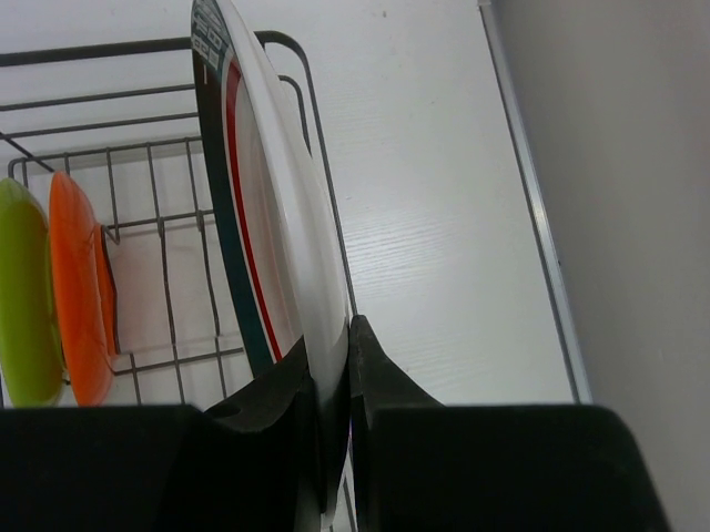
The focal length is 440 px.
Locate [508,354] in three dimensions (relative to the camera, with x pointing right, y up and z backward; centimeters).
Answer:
(13.1, -7.4, -38.0)

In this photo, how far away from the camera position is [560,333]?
0.396 m

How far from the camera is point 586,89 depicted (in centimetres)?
38.2

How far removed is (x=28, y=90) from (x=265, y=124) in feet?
1.170

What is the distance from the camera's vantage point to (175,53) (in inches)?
14.73

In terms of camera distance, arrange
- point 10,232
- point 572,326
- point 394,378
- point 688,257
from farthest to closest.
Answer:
point 572,326 → point 688,257 → point 10,232 → point 394,378

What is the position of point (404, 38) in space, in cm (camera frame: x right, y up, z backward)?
(4.4, 21.5, -40.5)

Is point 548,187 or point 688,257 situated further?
point 548,187

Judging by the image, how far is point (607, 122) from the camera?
0.366m

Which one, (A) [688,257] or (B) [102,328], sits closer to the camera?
(B) [102,328]

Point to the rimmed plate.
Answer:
(283, 222)

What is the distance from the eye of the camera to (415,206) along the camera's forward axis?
15.19 inches

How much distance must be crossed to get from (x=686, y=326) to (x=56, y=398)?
427 mm

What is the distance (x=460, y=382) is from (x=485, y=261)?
10.8cm

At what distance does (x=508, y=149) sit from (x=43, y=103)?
1.301ft

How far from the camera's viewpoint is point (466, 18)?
416 mm

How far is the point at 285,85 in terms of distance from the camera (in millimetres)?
382

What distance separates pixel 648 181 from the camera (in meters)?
0.338
